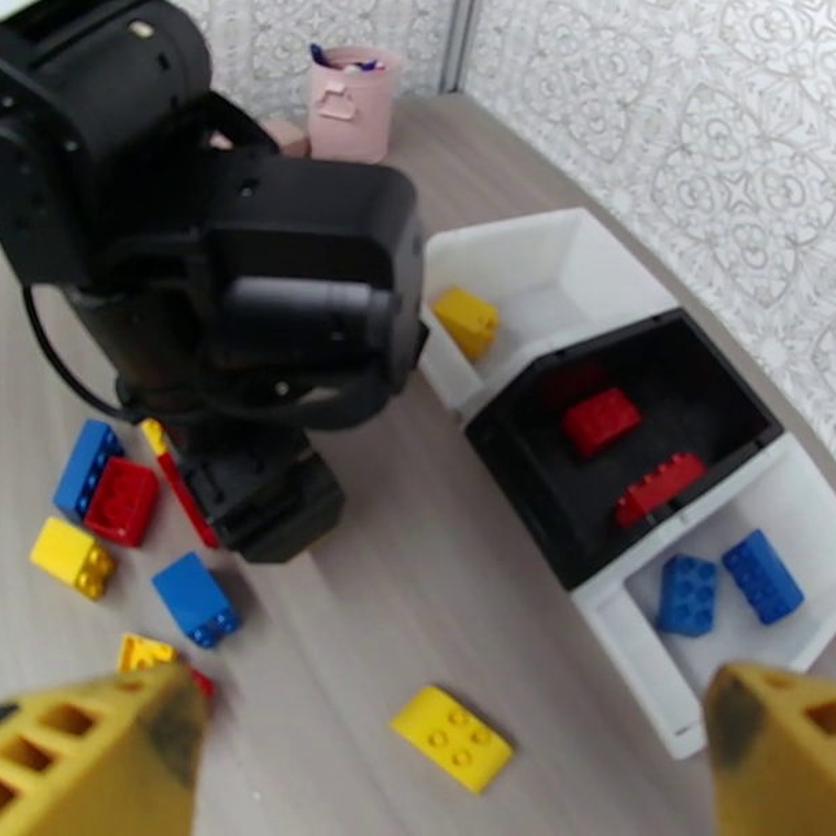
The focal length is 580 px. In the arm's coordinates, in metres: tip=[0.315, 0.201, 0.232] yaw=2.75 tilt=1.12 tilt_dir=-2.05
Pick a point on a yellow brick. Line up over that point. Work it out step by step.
Yellow brick: pixel (433, 721)
Where the gripper would land: (398, 758)
Offset right in the picture ≈ 0.016 m
Offset up in the picture ≈ 0.021 m
Picture right, in the arm's axes = (cos(yaw), sin(yaw)) = (cos(2.75), sin(2.75)) = (-0.924, 0.382)
Picture up, in the arm's axes = (-sin(yaw), cos(yaw)) = (-0.382, -0.924)
Move = offset right × picture right + offset up × picture up = 0.016 × (-0.924, 0.382) + 0.021 × (-0.382, -0.924) = (-0.023, -0.013) m
Target = tip + move = (0.315, 0.201) + (-0.023, -0.013) = (0.292, 0.188) m
Length of the move = √((-0.023)² + (-0.013)²) = 0.026 m
Lined up before moving (within 0.02 m)? 0.026 ≥ 0.02, so no
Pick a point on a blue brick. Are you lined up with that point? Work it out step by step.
Blue brick: pixel (754, 564)
Where the gripper would land: (398, 758)
Offset right in the picture ≈ 0.227 m
Offset up in the picture ≈ 0.108 m
Picture right, in the arm's axes = (cos(yaw), sin(yaw)) = (cos(2.75), sin(2.75)) = (-0.924, 0.382)
Picture up, in the arm's axes = (-sin(yaw), cos(yaw)) = (-0.382, -0.924)
Move = offset right × picture right + offset up × picture up = 0.227 × (-0.924, 0.382) + 0.108 × (-0.382, -0.924) = (-0.251, -0.013) m
Target = tip + move = (0.315, 0.201) + (-0.251, -0.013) = (0.064, 0.188) m
Length of the move = √((-0.251)² + (-0.013)²) = 0.251 m
Lined up (within 0.02 m)? 0.251 ≥ 0.02, so no
